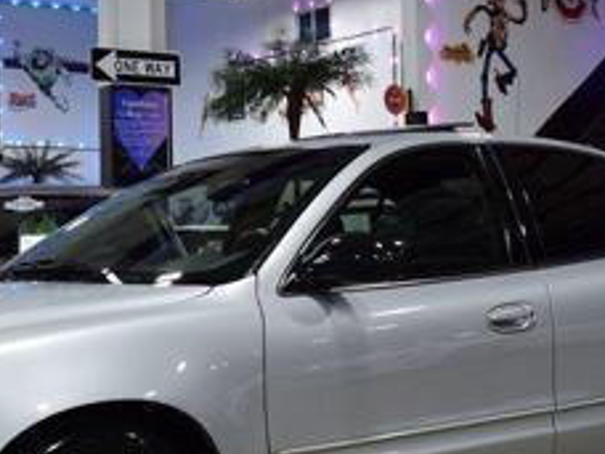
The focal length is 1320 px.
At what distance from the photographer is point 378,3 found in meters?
20.9

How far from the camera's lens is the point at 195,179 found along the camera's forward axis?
458 cm

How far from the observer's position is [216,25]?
987 inches

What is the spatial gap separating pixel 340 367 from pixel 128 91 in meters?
8.36

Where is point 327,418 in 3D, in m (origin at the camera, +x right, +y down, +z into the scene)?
(0.07, 0.54, 3.76)

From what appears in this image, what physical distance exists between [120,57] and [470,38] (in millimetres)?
5576

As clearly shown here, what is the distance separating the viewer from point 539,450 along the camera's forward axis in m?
4.28

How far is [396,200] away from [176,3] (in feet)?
73.7

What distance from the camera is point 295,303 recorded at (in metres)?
3.75

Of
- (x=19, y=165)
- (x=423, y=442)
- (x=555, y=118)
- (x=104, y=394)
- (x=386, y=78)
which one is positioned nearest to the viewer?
(x=104, y=394)

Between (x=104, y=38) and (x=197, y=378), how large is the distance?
9233 mm

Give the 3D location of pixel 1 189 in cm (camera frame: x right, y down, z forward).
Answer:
(-174, -21, 752)

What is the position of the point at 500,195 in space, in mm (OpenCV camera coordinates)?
(647, -107, 4466)

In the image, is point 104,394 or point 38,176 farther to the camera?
point 38,176

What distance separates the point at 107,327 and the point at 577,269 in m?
1.76

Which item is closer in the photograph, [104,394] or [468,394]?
[104,394]

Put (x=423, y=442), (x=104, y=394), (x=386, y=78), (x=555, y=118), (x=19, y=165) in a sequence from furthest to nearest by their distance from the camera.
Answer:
(x=19, y=165) > (x=386, y=78) > (x=555, y=118) > (x=423, y=442) > (x=104, y=394)

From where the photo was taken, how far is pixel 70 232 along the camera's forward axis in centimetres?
450

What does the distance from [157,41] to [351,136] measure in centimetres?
833

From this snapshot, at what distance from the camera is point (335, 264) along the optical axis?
12.7 ft

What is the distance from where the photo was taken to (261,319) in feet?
12.0

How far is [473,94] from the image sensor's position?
52.2 feet
